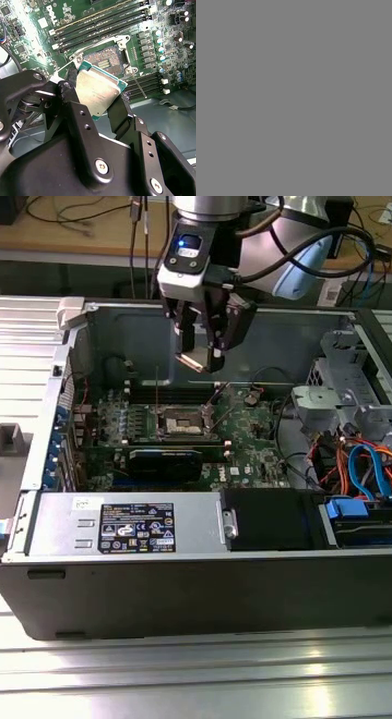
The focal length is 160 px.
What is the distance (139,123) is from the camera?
0.390ft

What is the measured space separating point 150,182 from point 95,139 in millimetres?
29

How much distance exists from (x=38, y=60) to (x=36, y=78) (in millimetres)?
188

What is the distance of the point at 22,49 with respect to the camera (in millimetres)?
260

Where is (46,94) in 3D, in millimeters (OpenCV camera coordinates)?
(-35, -2, 106)

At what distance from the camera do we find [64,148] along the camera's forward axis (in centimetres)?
7.1

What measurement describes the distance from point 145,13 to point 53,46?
145 mm

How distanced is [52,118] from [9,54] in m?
0.202

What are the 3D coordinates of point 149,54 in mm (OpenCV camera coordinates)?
(85, -71, 271)

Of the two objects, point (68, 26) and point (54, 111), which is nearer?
point (54, 111)

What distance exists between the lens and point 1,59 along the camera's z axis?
0.902 ft

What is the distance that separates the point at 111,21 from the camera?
244mm

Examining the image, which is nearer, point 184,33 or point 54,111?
point 54,111

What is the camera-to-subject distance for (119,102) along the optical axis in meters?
0.145

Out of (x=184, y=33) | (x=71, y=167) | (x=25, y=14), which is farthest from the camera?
(x=184, y=33)

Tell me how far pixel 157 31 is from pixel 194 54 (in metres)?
0.077

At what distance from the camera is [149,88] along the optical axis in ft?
0.981

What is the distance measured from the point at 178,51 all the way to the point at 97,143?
25.6 cm

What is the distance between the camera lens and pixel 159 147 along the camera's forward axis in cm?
10.8

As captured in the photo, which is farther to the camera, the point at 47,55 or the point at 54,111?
the point at 47,55

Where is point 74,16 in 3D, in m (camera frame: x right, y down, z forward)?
(-0.035, -0.123, 0.241)

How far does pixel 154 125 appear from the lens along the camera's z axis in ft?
0.831

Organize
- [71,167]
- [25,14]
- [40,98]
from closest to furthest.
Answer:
[71,167] → [40,98] → [25,14]
